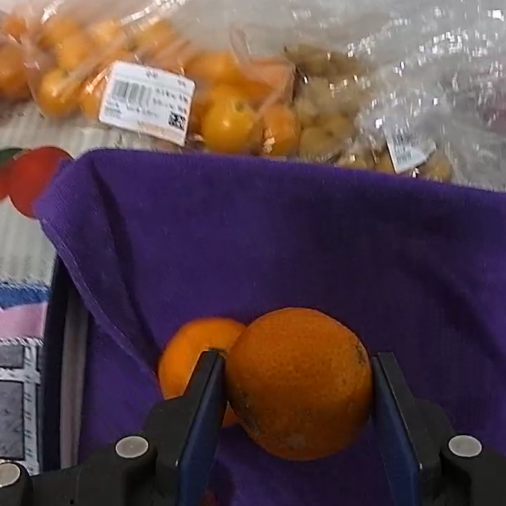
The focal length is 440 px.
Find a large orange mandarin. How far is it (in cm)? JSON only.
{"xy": [301, 380], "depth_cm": 9.8}
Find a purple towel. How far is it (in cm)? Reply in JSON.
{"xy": [339, 244], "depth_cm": 23.2}
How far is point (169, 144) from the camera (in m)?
0.226
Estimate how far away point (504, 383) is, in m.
0.218
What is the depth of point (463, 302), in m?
0.237
